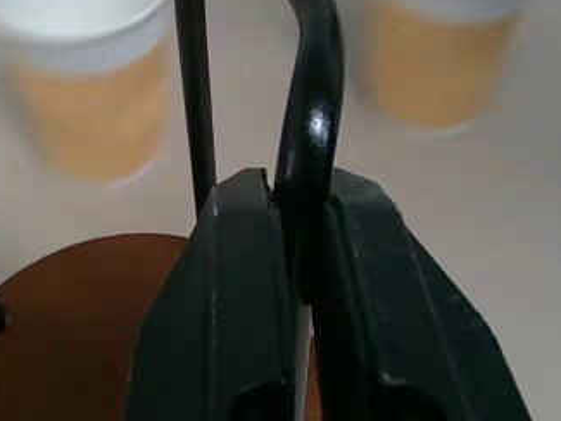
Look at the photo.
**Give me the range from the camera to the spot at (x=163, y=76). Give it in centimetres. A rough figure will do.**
~28 centimetres

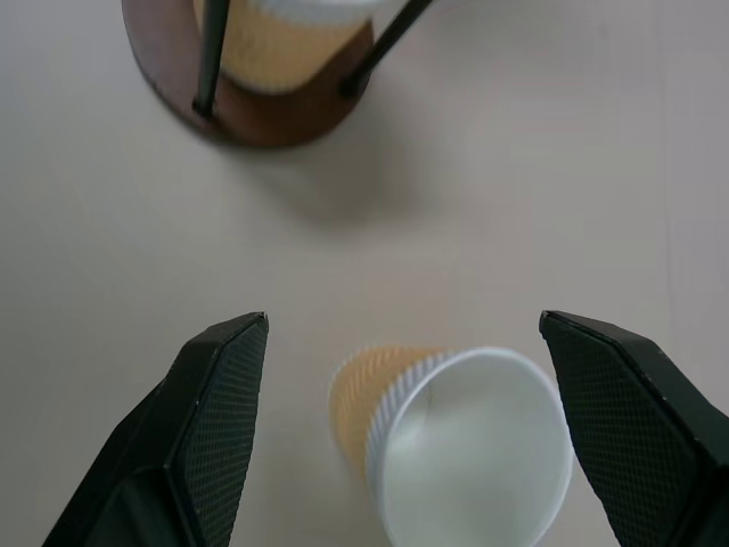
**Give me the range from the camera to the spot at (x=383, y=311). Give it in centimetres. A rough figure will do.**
~21 centimetres

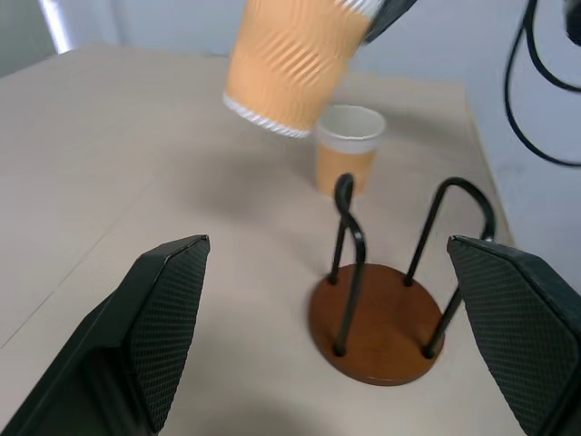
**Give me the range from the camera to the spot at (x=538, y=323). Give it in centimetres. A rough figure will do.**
~7 centimetres

